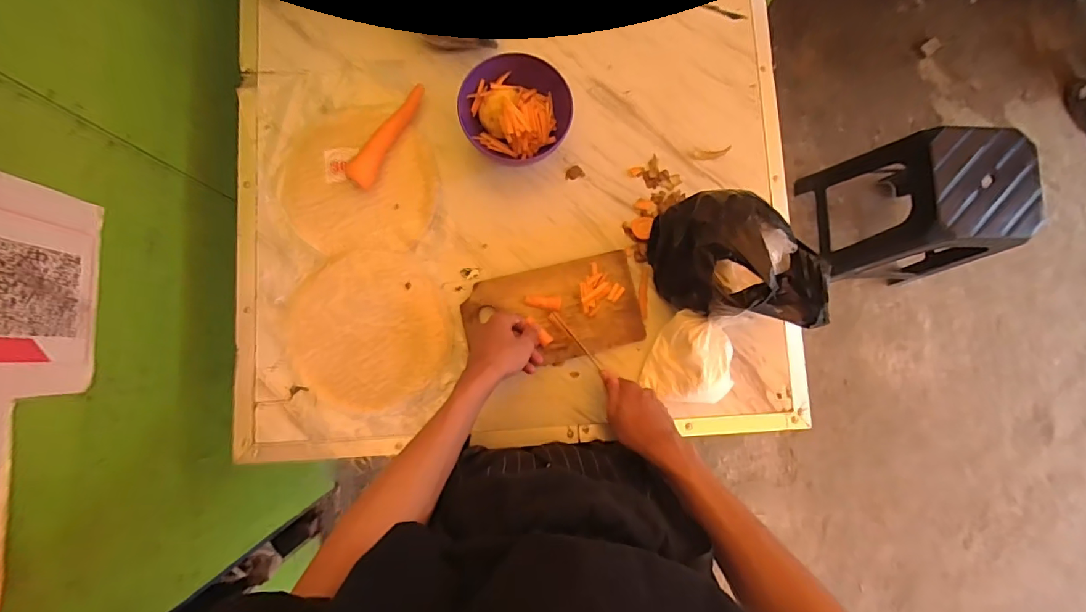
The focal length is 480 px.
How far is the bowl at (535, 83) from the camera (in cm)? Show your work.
Opposite edges: (457, 106), (573, 106)
True size ~ 16.4 cm
Size in the image = 573 - 457 = 116 px
Depth = focal length * true size / size in the image = 480 * 16.4 / 116 = 67.9 cm
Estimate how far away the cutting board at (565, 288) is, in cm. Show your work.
Opposite edges: (477, 303), (642, 265)
True size ~ 23.6 cm
Size in the image = sqrt((642 - 477)**2 + (303 - 265)**2) = 169 px
Depth = focal length * true size / size in the image = 480 * 23.6 / 169 = 67.0 cm
